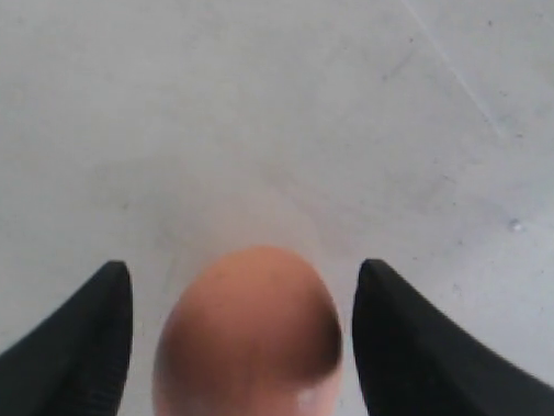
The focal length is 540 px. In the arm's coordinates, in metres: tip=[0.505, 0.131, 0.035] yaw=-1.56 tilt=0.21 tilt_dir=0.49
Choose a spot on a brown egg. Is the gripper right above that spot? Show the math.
Brown egg: pixel (247, 369)
Spot straight below the gripper: (245, 300)
Gap right in the picture ≈ 0.002 m
Gap up in the picture ≈ -0.006 m
Picture right, in the arm's axes = (cos(yaw), sin(yaw)) = (cos(-1.56), sin(-1.56)) = (0.011, -1.000)
Picture up, in the arm's axes = (-sin(yaw), cos(yaw)) = (1.000, 0.011)
Move = gap right · picture right + gap up · picture up = 0.002 · (0.011, -1.000) + (-0.006) · (1.000, 0.011) = (-0.006, -0.002) m
Goal = tip + move = (0.505, 0.131) + (-0.006, -0.002) = (0.499, 0.129) m
Length of the move = √((-0.006)² + (-0.002)²) = 0.006 m
Lined up (within 0.02 m)? 0.006 < 0.02, so yes
